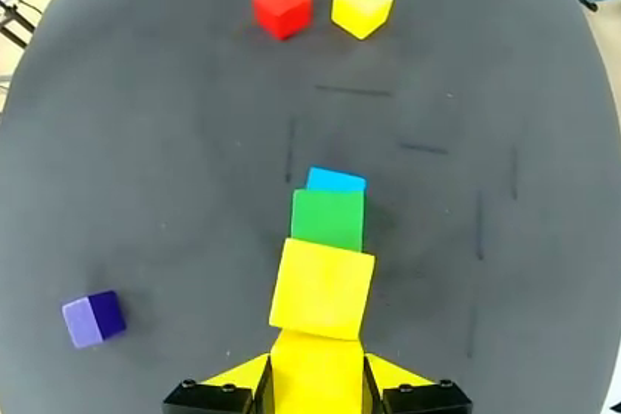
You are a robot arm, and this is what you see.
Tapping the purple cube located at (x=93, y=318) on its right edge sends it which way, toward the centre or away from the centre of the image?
away from the centre
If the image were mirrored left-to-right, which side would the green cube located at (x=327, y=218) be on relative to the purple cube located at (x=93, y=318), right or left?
left
